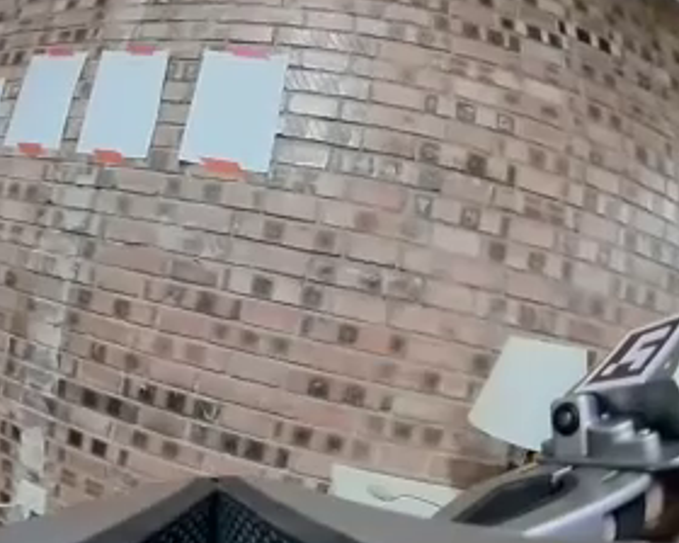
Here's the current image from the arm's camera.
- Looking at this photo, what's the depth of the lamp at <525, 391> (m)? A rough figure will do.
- 0.60 m, roughly.
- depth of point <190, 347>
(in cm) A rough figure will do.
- 73 cm from the camera.
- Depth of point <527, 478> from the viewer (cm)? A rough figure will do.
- Somewhere near 19 cm.
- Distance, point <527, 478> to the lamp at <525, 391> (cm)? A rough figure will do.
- 46 cm
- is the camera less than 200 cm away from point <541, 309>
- yep
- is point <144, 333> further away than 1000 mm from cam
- nope
